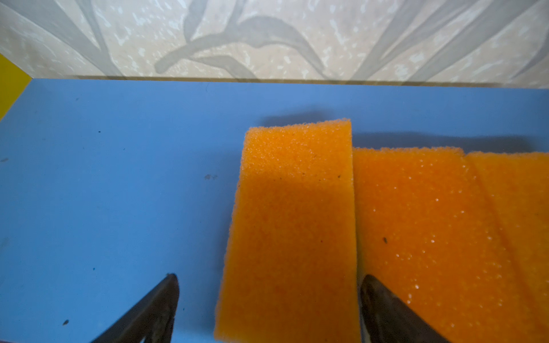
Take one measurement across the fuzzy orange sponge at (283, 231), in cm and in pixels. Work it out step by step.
Physical span: about 6.7 cm
Opposite edges: (230, 231), (355, 231)
Span in pixels = 355 - 230 = 125 px
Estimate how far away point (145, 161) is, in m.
0.16
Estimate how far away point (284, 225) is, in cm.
10.5
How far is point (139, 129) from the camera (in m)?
0.17
